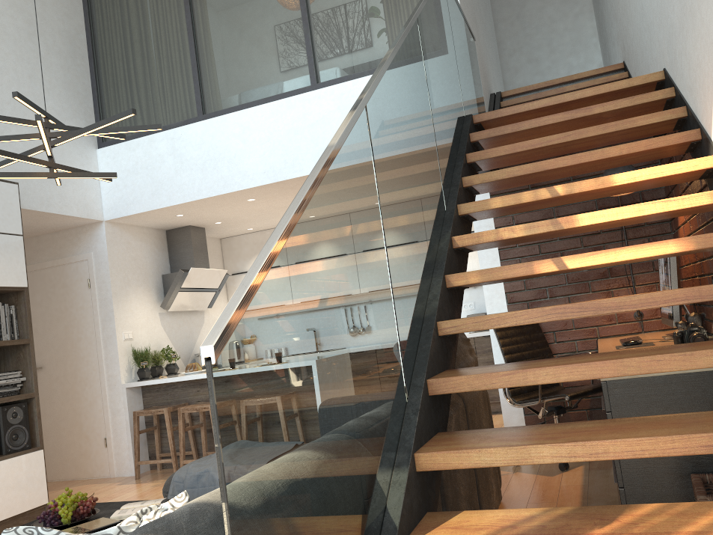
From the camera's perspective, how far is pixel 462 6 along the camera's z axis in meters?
5.38

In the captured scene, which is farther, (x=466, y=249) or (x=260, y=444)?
(x=466, y=249)

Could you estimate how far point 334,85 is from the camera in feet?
18.3

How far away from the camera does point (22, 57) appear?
5691mm

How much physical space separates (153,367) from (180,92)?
2.65m

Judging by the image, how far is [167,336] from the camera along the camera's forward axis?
6.94 m

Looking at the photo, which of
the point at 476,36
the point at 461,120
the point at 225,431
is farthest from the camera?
the point at 476,36

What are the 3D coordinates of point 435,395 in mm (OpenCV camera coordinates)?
(256, 416, 2154)

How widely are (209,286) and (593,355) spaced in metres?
5.74

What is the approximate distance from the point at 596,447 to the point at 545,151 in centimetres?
223

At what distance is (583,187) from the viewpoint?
9.55 feet

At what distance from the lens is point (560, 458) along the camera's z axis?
5.58 feet

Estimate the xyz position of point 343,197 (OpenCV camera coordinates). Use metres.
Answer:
(-0.04, -0.18, 1.76)

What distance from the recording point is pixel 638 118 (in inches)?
131

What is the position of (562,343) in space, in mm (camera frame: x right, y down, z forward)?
(1513, 556, 4873)

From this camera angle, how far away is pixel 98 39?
6.49m

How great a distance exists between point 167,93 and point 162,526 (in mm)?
5620

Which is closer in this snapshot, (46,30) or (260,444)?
(260,444)

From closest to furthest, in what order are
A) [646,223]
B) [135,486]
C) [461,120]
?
[461,120], [646,223], [135,486]

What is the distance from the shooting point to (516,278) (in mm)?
2623

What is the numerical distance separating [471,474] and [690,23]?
220cm

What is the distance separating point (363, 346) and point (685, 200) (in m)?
1.56

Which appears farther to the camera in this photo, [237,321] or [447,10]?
[447,10]
